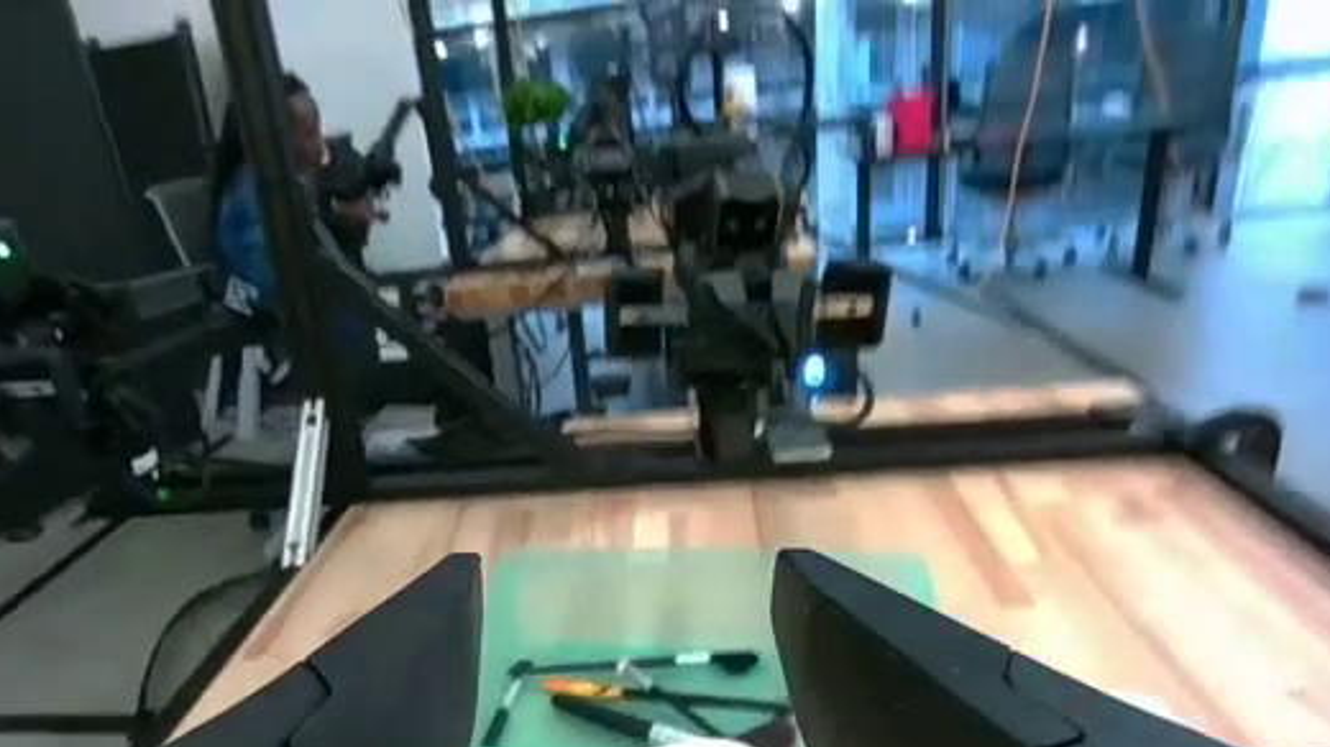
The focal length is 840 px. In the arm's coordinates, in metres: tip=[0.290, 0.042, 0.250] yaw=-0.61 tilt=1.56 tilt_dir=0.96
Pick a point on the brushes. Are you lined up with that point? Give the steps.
Brushes: at (633, 691)
Spot straight below the gripper: below the image
Gap right in the image ~ -0.012 m
Gap up in the image ~ 0.312 m
Image right, in the arm's axes = (cos(yaw), sin(yaw)) = (cos(-0.61), sin(-0.61)) = (0.820, -0.573)
Image up, in the arm's axes = (-sin(yaw), cos(yaw)) = (0.573, 0.820)
Move = gap right * image right + gap up * image up = -0.012 * (0.820, -0.573) + 0.312 * (0.573, 0.820) = (0.169, 0.263) m
Goal = tip + move = (0.290, 0.042) + (0.169, 0.263) = (0.459, 0.305) m
Distance to move = sqrt(0.169**2 + 0.263**2) = 0.313 m
Lined up (within 0.02 m)? 0.313 >= 0.02, so no
